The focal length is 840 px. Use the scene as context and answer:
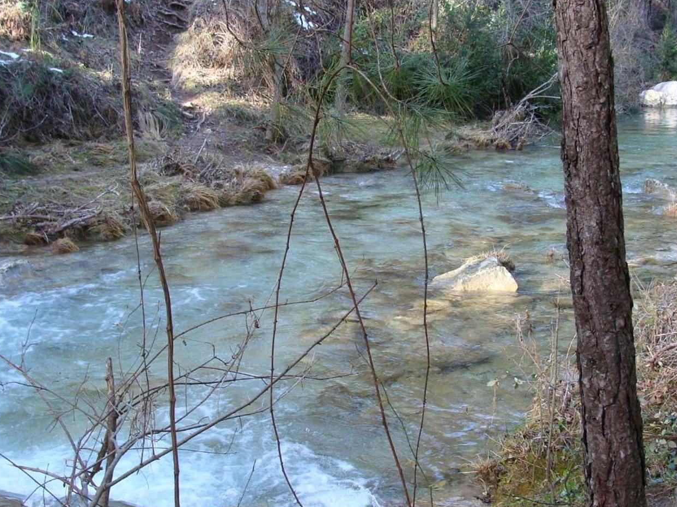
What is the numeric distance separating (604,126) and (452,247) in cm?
785

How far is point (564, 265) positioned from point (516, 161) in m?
6.70

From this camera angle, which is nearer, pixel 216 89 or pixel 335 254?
pixel 335 254

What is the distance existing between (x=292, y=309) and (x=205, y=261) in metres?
2.01

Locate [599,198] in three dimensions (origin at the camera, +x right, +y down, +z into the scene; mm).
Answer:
(632, -133, 2010)

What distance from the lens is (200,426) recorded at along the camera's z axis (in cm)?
505

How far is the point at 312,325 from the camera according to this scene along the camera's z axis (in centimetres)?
743

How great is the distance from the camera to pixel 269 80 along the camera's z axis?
12.5 feet

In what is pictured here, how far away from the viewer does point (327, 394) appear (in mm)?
6095

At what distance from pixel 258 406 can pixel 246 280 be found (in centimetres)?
290

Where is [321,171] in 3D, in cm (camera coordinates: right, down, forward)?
(-28, -137, 1400)

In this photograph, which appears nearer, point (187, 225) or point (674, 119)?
point (187, 225)

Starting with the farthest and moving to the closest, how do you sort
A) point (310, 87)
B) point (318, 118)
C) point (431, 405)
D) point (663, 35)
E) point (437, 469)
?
point (663, 35)
point (431, 405)
point (437, 469)
point (310, 87)
point (318, 118)

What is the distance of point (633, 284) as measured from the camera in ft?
23.6

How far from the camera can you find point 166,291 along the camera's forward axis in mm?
1989

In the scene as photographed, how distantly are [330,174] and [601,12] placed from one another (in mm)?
12456

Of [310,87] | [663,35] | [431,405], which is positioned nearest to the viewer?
[310,87]

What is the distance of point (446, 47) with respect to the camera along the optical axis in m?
8.96

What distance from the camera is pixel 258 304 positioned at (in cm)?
792

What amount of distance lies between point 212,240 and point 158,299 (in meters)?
2.39

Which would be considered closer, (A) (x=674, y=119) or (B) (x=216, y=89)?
(B) (x=216, y=89)

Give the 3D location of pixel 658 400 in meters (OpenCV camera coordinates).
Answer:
(1.74, 0.80, 4.51)

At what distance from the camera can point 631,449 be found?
6.86 feet
